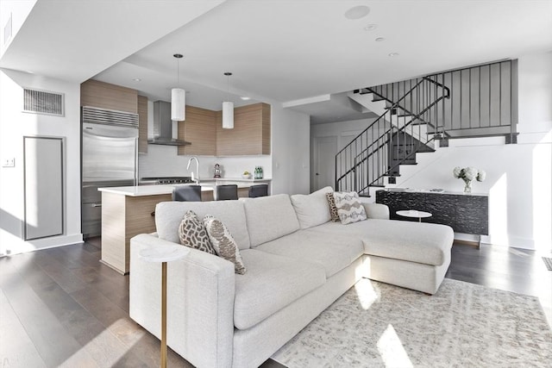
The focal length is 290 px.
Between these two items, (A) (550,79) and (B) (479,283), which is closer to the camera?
(B) (479,283)

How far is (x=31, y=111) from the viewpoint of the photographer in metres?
4.14

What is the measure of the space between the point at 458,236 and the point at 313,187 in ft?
17.0

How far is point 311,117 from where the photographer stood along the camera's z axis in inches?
320

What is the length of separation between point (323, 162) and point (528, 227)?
18.9 ft

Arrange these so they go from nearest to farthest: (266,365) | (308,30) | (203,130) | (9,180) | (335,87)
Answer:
(266,365) → (308,30) → (9,180) → (335,87) → (203,130)

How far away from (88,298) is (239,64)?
3526mm

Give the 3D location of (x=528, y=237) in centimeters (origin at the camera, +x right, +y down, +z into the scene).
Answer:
(377, 80, 430)

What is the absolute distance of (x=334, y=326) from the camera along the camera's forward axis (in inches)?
83.4

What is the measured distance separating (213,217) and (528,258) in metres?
4.20

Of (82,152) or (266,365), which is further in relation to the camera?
(82,152)

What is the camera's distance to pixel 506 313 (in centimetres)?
232

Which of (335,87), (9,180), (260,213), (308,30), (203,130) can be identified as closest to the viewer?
(260,213)

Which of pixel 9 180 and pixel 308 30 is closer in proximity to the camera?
pixel 308 30

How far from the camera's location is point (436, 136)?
5.13 m

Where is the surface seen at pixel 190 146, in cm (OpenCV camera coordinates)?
(-203, -90, 679)

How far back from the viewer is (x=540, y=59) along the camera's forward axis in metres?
4.25

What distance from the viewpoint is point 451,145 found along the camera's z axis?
489 centimetres

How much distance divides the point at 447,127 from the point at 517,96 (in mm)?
1977

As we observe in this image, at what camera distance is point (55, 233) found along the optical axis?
14.4 ft

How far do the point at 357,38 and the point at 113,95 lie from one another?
4.18 metres

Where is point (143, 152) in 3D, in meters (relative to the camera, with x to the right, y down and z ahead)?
(-2.73, -0.66, 5.92)

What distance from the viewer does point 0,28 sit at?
3527 millimetres
